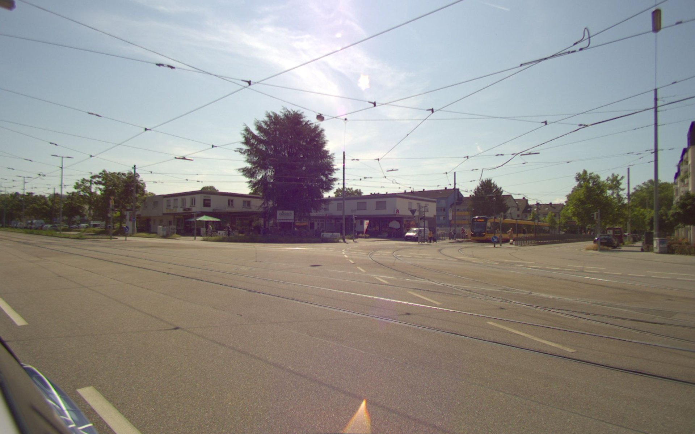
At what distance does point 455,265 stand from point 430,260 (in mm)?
2544

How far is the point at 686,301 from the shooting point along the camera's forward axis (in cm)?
823

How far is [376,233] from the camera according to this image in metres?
62.8

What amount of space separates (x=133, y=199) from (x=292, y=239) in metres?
36.1

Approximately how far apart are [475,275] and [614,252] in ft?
86.3

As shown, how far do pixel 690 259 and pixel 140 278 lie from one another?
30.0m

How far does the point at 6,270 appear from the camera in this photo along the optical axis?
1163cm

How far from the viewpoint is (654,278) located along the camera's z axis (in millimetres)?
12996

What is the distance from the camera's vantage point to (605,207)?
3338 cm

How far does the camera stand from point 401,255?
23289 mm

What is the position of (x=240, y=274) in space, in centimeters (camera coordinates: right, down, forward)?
(-331, 186, 1182)

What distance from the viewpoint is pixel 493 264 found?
1723 centimetres

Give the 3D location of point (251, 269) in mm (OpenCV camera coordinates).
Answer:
(-3364, 1921, 13339)

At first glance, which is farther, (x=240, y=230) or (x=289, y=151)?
(x=240, y=230)

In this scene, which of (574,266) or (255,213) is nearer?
(574,266)

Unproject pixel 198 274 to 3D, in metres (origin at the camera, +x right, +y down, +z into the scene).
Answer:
(-4.63, 1.86, 11.67)

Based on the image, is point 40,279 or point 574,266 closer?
point 40,279

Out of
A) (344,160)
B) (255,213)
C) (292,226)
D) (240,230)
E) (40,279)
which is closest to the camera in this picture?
(40,279)

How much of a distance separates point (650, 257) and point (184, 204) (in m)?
59.7

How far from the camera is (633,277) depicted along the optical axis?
13.0 m

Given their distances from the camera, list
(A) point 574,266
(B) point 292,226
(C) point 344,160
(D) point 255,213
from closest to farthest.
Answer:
(A) point 574,266 < (C) point 344,160 < (B) point 292,226 < (D) point 255,213

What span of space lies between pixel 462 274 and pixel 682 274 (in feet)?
32.7

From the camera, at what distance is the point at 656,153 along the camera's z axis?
2700 cm
